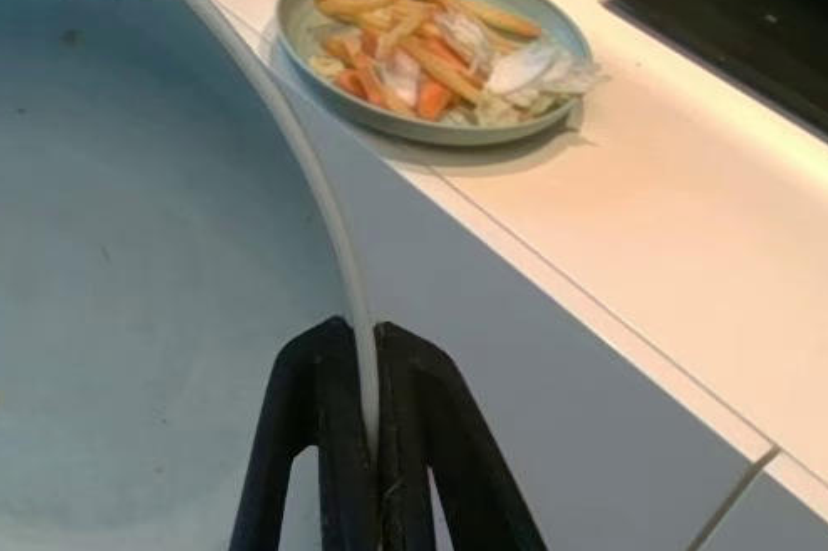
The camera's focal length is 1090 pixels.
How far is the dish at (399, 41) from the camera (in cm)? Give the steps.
True size ≈ 19.5 cm
Opposite edges: (279, 15), (593, 84)
Apparent size = √((593 - 279)² + (84 - 15)²) = 321 px
Distance from the camera = focal length × true size / apparent size = 1090 × 19.5 / 321 = 66.2 cm
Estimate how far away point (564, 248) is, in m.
0.578
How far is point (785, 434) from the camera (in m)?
0.514
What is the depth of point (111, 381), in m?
0.168
